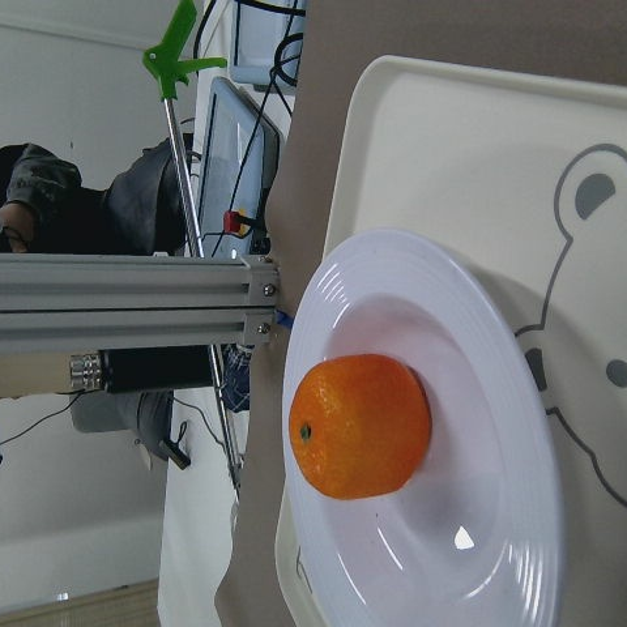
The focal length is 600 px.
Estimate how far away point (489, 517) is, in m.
0.256
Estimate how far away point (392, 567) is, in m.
0.307
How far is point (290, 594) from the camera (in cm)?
45.0
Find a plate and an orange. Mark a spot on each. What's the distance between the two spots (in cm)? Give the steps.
Plate: at (459, 549), depth ≈ 27.3 cm
Orange: at (361, 421), depth ≈ 27.1 cm
Difference across the image ≈ 7.3 cm
Depth difference = 27.3 − 27.1 = 0.2 cm
Straight-line distance = √(difference across the image² + depth difference²) = √(7.3² + 0.2²) = 7.3 cm
